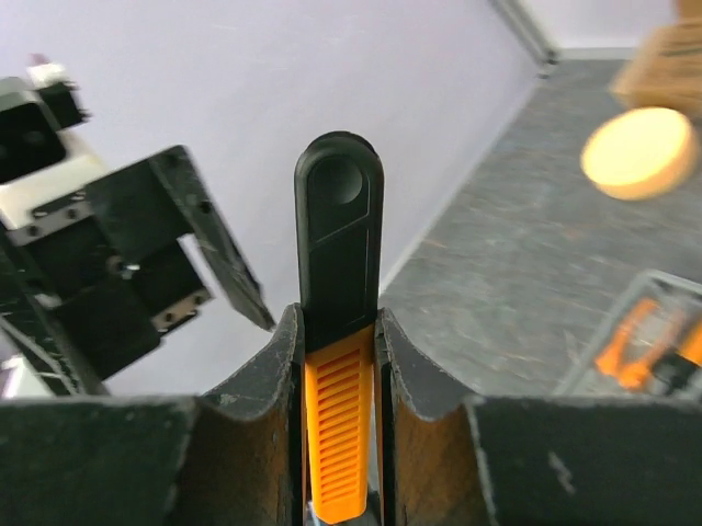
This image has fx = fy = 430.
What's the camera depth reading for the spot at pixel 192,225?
Roughly 23.9 centimetres
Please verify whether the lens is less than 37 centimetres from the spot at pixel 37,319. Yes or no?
Yes
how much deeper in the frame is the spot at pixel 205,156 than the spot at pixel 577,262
Roughly 16.1 centimetres
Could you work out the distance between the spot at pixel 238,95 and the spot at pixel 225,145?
Roughly 8.0 centimetres
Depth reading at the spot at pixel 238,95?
Roughly 66.9 centimetres
